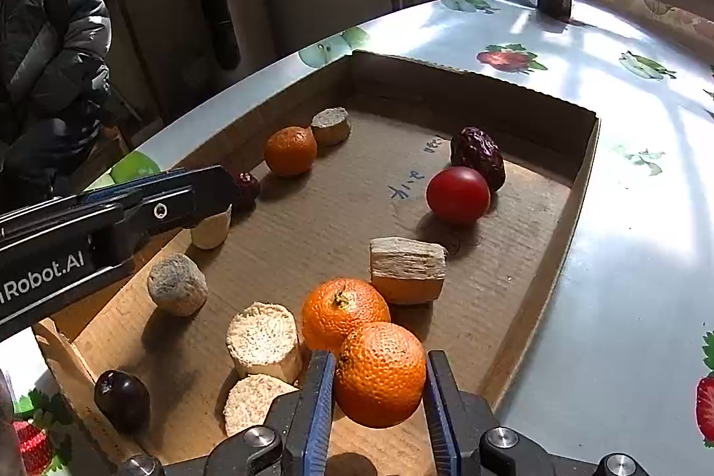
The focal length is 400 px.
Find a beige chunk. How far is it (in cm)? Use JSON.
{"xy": [407, 270], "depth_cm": 16.1}
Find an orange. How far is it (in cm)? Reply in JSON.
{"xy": [382, 366], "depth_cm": 10.0}
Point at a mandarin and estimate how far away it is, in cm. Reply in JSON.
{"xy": [289, 147], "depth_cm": 23.0}
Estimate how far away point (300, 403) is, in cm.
9.1
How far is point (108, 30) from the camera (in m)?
0.733
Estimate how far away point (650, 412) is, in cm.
13.4
